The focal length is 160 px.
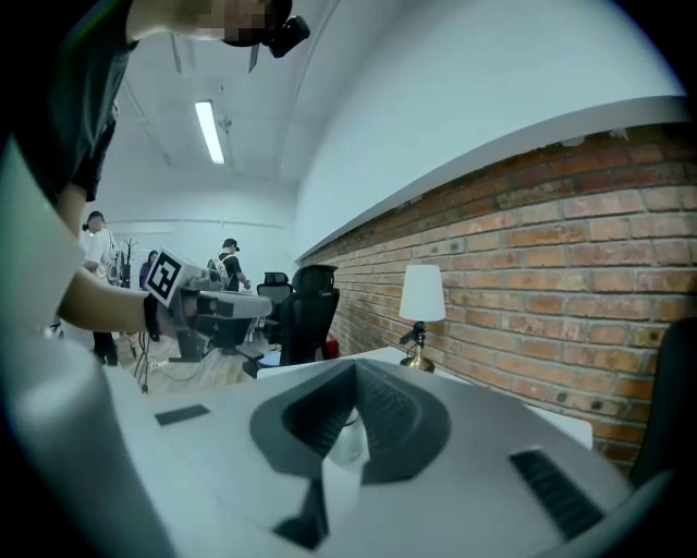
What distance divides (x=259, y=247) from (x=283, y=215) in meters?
0.946

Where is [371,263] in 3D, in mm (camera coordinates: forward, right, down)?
(1024, 107, -84)

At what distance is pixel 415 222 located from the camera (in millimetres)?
710

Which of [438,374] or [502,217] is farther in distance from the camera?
[438,374]

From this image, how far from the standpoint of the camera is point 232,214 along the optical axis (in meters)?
2.906

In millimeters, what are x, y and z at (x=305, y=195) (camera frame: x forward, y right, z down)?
(2609, -861, -1404)

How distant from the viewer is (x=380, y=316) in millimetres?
917

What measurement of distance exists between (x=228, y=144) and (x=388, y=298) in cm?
366.1

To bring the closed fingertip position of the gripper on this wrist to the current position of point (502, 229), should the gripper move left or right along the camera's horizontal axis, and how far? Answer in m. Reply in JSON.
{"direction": "right", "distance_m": 0.454}

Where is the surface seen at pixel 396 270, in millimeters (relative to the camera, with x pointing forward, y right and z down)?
(816, 213, -28)

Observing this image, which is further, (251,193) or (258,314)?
(251,193)

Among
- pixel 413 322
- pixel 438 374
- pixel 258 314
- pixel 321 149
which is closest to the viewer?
pixel 258 314

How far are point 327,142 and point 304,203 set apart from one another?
1165mm

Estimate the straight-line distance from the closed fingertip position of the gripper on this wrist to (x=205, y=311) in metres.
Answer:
0.190

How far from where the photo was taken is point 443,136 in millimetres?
396

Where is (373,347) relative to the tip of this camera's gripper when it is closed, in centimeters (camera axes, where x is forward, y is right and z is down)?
(85.6, 11.8, 38.5)

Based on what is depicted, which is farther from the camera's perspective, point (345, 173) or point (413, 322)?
point (345, 173)

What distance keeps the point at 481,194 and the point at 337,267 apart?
2.827ft

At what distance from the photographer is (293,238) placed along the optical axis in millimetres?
3515

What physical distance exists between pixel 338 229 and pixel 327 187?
0.629 meters

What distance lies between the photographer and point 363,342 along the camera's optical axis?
1.069 m

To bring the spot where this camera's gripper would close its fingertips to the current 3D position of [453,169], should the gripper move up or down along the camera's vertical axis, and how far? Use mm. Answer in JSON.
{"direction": "up", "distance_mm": 400}

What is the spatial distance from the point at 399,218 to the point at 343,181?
23.54 inches

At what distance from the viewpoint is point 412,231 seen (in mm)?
728

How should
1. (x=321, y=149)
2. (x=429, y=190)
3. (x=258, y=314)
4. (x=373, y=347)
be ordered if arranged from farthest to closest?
(x=321, y=149)
(x=373, y=347)
(x=429, y=190)
(x=258, y=314)

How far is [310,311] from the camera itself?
0.926 meters

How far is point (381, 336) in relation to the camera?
898mm
